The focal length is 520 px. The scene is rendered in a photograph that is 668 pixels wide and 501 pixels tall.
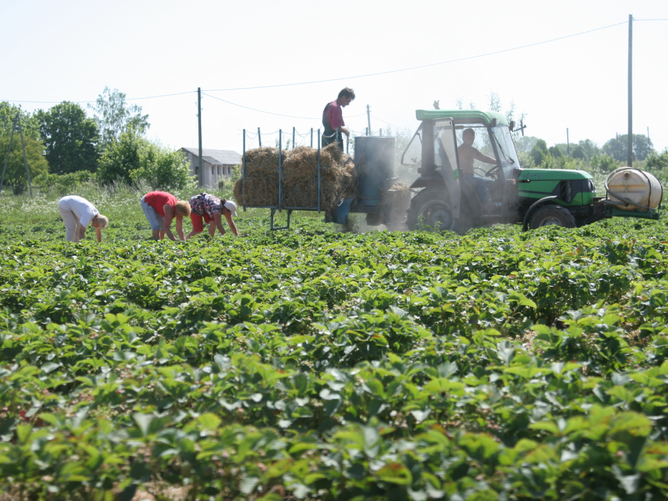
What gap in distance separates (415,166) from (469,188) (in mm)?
1370

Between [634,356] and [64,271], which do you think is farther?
[64,271]

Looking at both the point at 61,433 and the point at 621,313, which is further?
the point at 621,313

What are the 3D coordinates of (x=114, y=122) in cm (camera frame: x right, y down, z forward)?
(-3078, -1790, 7362)

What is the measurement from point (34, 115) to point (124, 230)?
74.5m

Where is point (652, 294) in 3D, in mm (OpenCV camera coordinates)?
(2289, 316, 3770)

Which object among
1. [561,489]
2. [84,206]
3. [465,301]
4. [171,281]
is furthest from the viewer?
[84,206]

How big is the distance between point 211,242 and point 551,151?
7741 centimetres

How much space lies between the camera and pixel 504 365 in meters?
2.79

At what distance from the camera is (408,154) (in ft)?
35.4

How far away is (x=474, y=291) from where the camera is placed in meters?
4.13

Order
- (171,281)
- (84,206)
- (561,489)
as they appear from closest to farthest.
(561,489) < (171,281) < (84,206)

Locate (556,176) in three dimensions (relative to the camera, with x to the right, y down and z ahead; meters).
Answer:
(4.16, -1.38, 9.79)

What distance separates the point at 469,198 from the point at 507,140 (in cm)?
139

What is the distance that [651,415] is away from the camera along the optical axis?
219cm

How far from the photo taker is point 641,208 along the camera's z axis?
10.0 meters

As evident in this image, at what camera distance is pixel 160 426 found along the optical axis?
2.04m

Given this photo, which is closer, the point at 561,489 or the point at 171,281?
the point at 561,489

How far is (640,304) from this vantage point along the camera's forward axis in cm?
384

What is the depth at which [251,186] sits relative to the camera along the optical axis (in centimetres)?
1165

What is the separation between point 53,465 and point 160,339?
2.08 m

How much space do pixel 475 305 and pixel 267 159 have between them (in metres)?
8.18

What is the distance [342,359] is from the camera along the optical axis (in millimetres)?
3189
